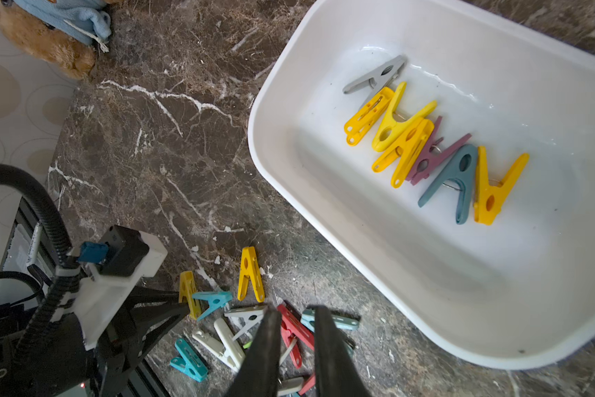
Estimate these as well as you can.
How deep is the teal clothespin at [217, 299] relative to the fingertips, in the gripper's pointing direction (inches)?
Approx. 5.1 inches.
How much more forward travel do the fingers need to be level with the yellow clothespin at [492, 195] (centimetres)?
Approx. 9.2 centimetres.
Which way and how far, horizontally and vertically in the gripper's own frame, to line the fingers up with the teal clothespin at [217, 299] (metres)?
0.095 metres left and 0.147 metres down.
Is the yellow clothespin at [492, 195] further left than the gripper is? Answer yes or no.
No.
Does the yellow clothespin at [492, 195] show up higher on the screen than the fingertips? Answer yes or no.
Yes.
